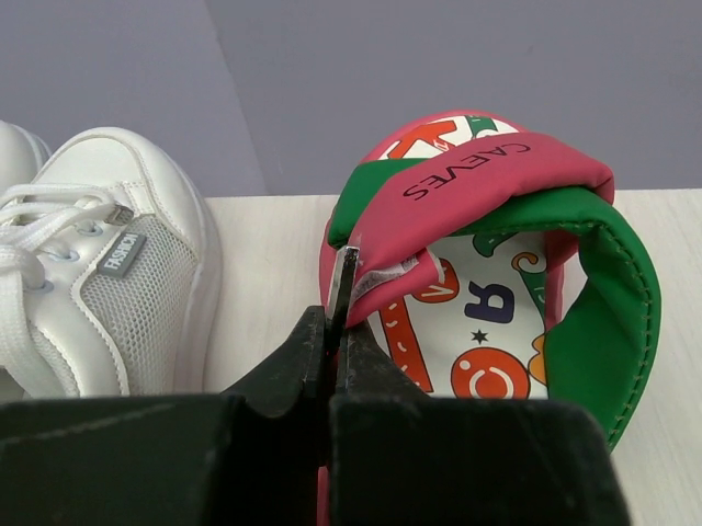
What distance is the flip-flop at pixel [472, 186] from the camera at? Tell me briefly.
Answer:
112 mm or so.
Range to the spot at pixel [388, 228]? Tell me briefly.
Answer:
About 117 mm.
Which is nearest the camera out of the spot at pixel [111, 304] and the spot at pixel [261, 356]? Tell me briefly.
Answer:
It's the spot at pixel [111, 304].
For this image, determine the depth of the spot at pixel [419, 183]. Tell me briefly.
Answer:
Roughly 125 mm.
